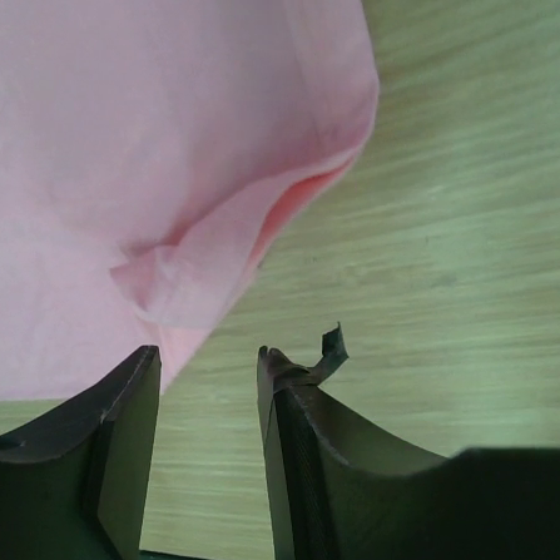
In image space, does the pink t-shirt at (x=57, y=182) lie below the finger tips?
No.
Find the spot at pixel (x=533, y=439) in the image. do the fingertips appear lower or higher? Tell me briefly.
The fingertips are higher in the image.
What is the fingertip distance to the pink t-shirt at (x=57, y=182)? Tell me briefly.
My estimate: 124 millimeters.
